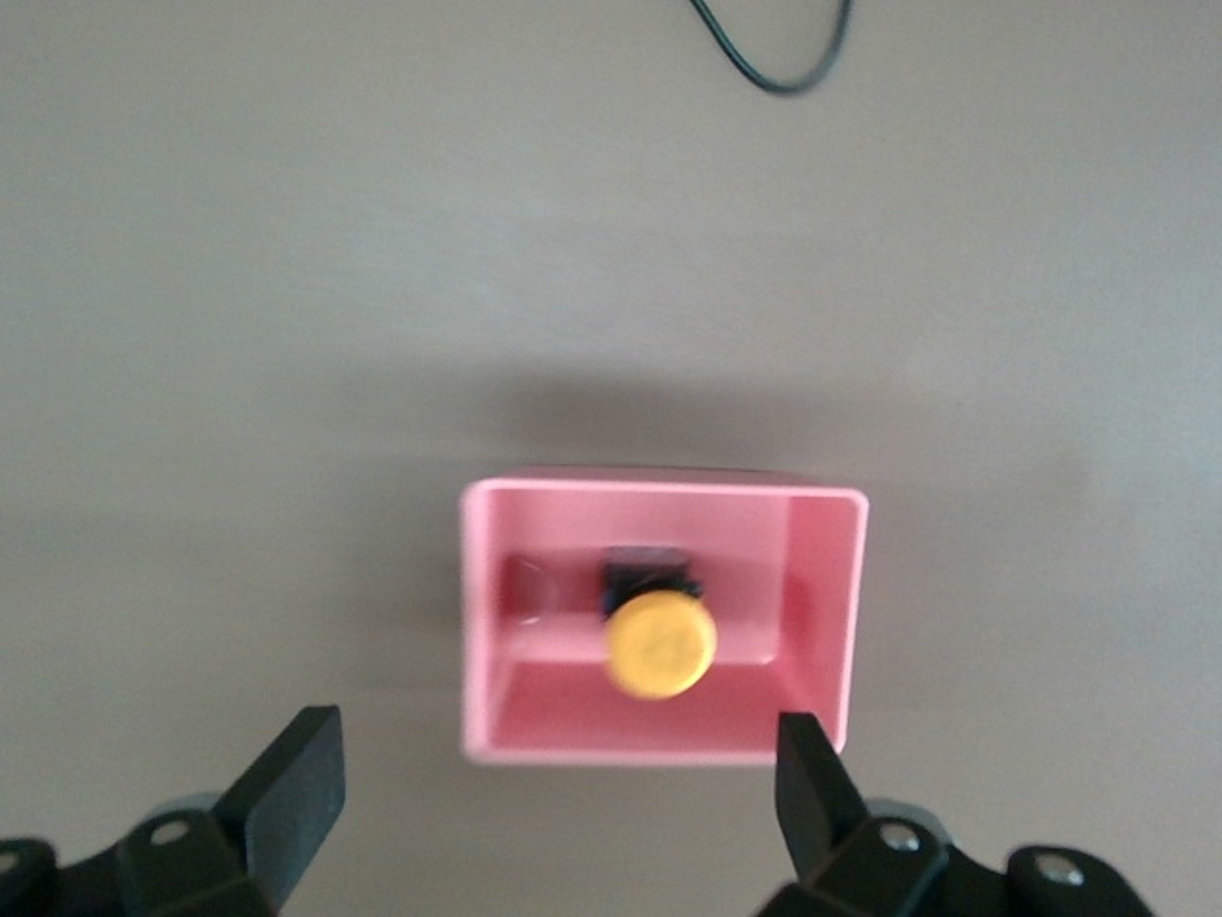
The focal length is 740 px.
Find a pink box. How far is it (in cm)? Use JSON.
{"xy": [774, 543], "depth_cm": 33.6}
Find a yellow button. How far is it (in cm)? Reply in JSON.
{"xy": [659, 635], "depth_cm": 26.1}
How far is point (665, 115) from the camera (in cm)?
30.6
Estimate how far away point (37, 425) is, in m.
0.32
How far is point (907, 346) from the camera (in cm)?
32.7
